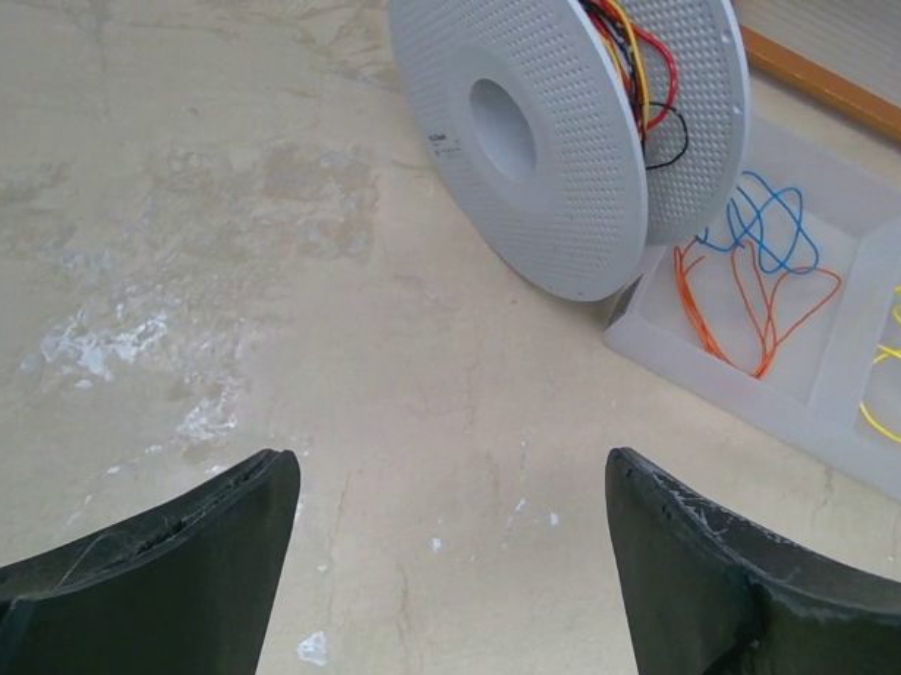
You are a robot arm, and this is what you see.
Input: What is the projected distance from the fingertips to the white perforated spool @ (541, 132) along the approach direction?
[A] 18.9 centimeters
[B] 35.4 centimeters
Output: A
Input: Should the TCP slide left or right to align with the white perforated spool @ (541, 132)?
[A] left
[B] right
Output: B
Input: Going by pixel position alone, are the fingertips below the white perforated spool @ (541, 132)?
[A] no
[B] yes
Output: B
